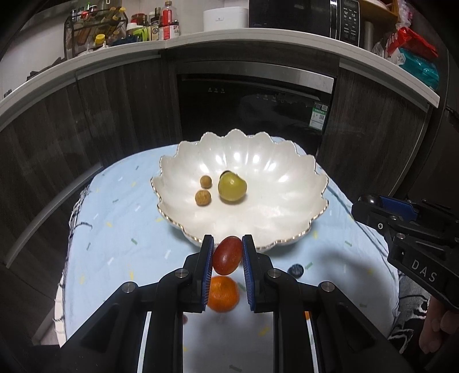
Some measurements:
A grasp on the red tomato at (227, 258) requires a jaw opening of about 1.8 centimeters.
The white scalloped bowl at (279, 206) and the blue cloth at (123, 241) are 27.1 centimeters apart.
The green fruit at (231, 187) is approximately 4.6 centimeters in width.
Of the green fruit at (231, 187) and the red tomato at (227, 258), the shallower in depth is the red tomato.
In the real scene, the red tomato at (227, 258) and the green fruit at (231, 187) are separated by 18.3 centimeters, point to point.
